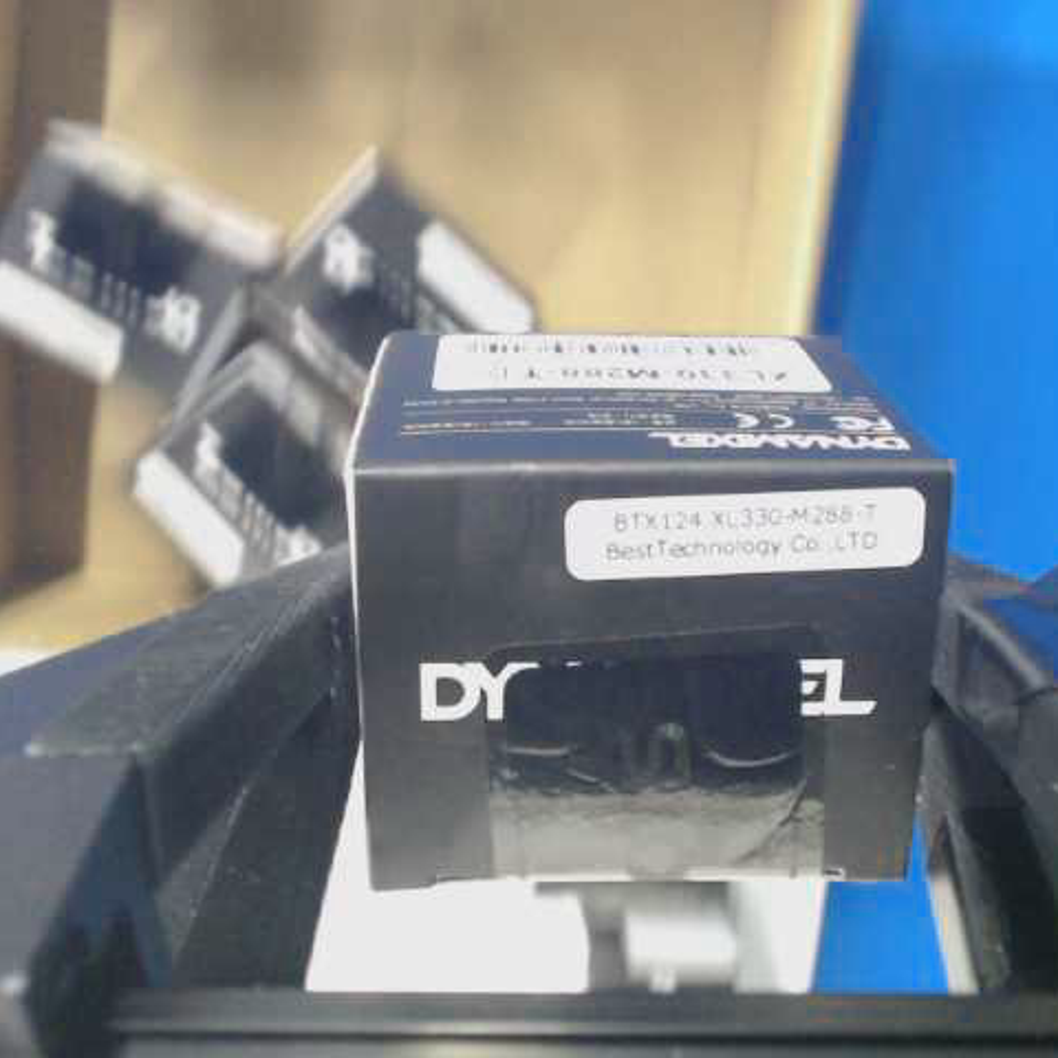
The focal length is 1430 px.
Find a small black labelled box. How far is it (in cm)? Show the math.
Position in the image: (651, 556)
Edge pixels: (358, 610), (935, 610)
Apparent span = 935 - 358 = 577 px
Real span ≈ 5.4 cm
Depth = focal length * real span / apparent span = 1430 * 5.4 / 577 = 13.4 cm
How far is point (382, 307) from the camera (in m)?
0.371
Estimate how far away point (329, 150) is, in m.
0.408
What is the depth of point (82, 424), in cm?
42.4
